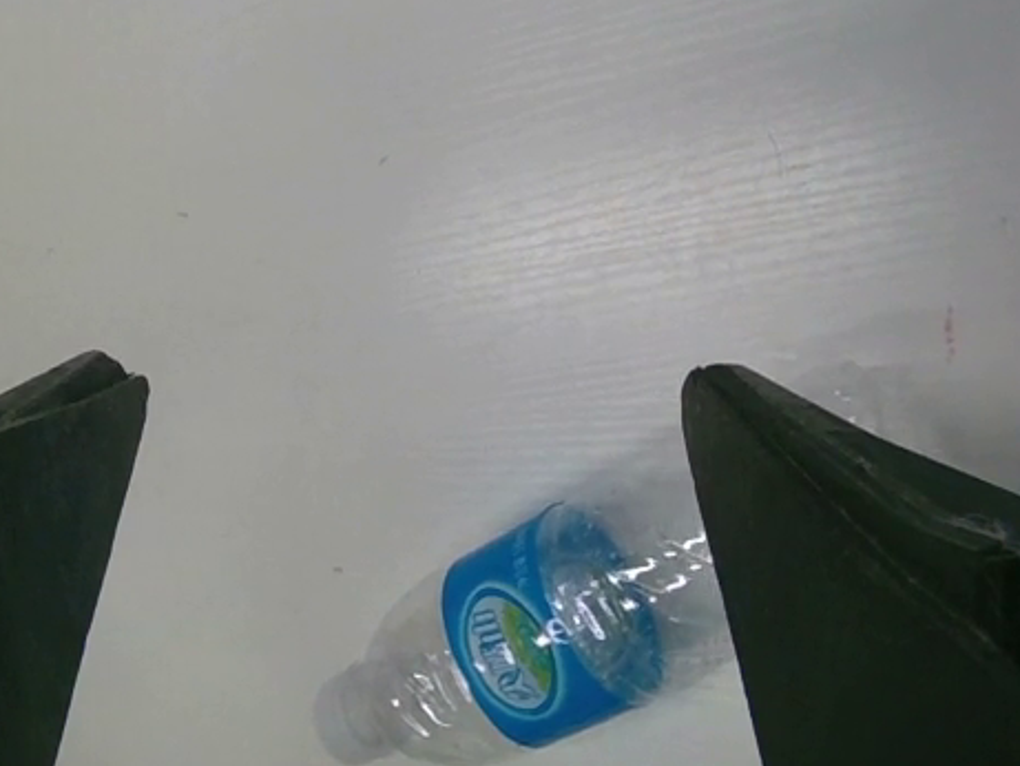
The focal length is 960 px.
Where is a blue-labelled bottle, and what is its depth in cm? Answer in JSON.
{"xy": [565, 625], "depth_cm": 27.4}
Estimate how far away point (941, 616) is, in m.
0.077
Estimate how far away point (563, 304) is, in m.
0.339
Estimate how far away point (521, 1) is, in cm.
35.1
